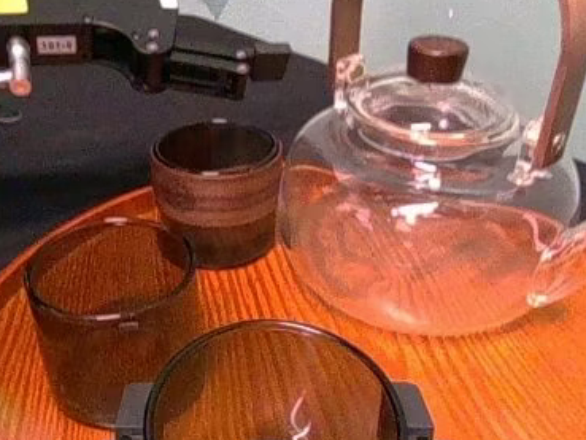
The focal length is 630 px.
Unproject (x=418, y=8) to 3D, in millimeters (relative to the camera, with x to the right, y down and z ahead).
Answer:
(107, -182, 544)

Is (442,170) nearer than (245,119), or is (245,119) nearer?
(442,170)

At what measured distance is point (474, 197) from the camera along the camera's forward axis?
26.3 centimetres

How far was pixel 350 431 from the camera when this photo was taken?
0.185 meters

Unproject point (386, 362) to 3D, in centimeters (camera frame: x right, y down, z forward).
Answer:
(4.1, 6.3, 27.9)

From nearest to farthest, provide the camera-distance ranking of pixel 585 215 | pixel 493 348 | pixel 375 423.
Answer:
pixel 375 423 < pixel 493 348 < pixel 585 215

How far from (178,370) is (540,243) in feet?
0.541

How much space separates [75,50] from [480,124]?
0.627 feet

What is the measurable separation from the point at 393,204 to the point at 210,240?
0.103 m

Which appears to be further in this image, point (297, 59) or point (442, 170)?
point (297, 59)

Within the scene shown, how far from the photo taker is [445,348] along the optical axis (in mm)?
288

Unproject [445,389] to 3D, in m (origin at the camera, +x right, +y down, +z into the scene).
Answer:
(0.063, 0.071, 0.266)

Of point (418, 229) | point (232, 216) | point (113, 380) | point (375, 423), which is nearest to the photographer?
point (375, 423)

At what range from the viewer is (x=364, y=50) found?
1.993ft

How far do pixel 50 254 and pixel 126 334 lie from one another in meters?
0.056

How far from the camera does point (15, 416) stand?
0.801ft

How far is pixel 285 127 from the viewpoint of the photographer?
508 millimetres

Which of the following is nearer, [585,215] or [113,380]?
[113,380]

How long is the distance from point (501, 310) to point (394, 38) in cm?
36.0

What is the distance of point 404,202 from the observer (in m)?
0.266

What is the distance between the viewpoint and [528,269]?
0.267 m

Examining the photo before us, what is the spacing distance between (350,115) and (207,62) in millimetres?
71

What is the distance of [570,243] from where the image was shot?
261 millimetres
